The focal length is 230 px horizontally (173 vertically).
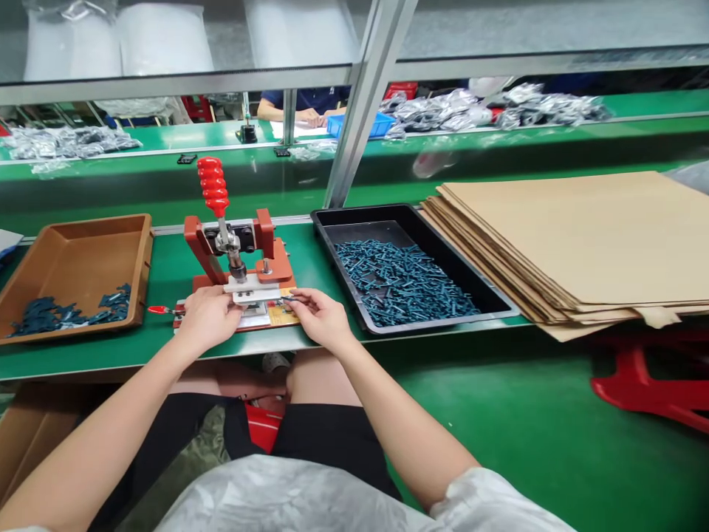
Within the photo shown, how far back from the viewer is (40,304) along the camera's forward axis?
0.866ft

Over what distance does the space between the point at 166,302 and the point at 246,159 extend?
1050 millimetres

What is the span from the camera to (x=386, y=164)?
1.561 metres

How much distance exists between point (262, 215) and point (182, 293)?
31.9 centimetres

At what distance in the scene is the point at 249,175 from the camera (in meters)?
1.173

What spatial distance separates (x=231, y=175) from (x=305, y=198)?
1.697ft

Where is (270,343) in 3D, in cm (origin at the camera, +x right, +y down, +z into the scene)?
(-13.9, 18.0, 38.0)

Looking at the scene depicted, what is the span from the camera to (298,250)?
549mm

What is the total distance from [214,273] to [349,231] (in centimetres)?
37.9

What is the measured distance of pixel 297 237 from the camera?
1.803ft

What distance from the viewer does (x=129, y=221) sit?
1.399ft

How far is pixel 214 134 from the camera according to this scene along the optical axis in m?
2.908

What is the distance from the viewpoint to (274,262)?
32.6 centimetres

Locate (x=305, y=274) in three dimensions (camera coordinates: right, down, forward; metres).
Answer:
(-0.110, 0.026, 0.545)

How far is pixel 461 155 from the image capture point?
154.6 centimetres

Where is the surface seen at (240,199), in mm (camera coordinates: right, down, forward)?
(-712, -583, 1368)

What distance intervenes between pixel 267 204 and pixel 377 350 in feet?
5.238
